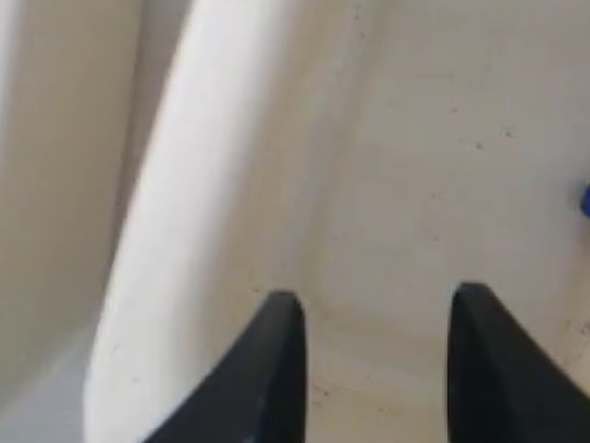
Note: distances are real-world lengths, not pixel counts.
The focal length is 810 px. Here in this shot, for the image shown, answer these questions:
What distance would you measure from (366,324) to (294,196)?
6.2 centimetres

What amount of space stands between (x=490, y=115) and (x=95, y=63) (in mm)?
155

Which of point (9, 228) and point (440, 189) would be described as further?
point (440, 189)

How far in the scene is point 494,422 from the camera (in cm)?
8.9

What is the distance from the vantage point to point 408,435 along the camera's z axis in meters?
0.35

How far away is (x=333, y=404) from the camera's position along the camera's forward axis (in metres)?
0.35

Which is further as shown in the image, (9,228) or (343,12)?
(343,12)

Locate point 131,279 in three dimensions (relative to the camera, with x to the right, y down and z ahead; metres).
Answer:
(-0.042, 0.015, 0.222)

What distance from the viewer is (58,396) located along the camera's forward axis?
369 millimetres

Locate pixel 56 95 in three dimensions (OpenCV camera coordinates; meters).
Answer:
(-0.074, -0.039, 0.257)

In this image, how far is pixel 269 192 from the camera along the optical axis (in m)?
0.34

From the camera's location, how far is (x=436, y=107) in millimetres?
328

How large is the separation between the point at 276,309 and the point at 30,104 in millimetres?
152

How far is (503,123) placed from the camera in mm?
325

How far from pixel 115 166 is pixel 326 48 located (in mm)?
100

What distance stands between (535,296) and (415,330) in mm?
52

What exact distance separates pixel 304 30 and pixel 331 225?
82 mm

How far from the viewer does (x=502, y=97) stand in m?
0.32

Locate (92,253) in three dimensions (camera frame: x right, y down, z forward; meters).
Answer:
(-0.080, 0.012, 0.335)

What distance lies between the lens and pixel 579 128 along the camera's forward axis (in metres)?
0.32
